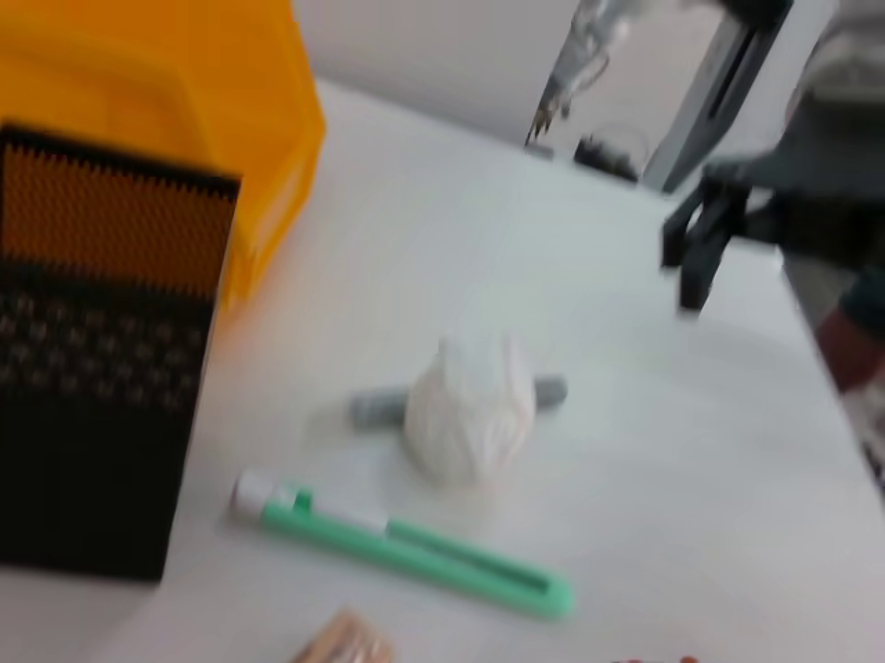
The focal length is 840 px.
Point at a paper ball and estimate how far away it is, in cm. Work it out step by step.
Location: (472, 409)
Endpoints: (470, 344), (470, 484)
Size in the image = 484 - 344 = 140 px
Actual size ≈ 5.6 cm
Depth = focal length × actual size / size in the image = 840 × 5.6 / 140 = 33.6 cm
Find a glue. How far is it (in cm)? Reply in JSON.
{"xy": [375, 409], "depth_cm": 35.4}
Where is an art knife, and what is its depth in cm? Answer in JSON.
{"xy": [415, 547], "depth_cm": 30.1}
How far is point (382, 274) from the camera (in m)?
0.46
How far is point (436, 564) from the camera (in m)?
0.30
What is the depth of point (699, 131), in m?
1.93
